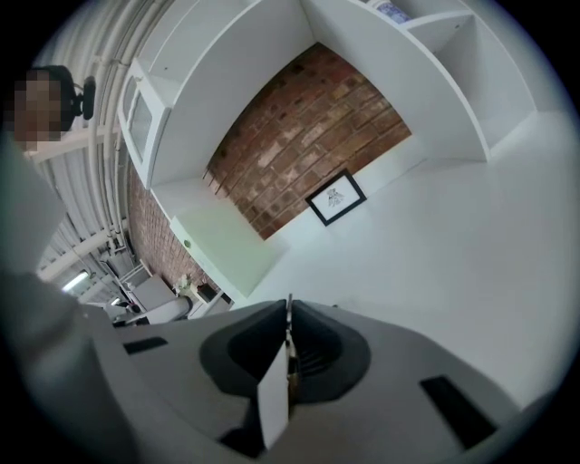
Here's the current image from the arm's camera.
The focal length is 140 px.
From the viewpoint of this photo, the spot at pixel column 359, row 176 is 36.4 cm away.
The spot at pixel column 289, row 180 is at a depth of 51.0 cm.
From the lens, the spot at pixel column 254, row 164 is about 52.0 cm away.
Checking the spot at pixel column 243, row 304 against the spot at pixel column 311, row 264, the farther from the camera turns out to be the spot at pixel column 243, row 304.
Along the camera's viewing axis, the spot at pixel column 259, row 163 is 51.2 cm out.
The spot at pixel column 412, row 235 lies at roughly 14.9 cm from the camera.
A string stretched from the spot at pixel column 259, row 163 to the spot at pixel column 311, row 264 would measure 44.8 cm.
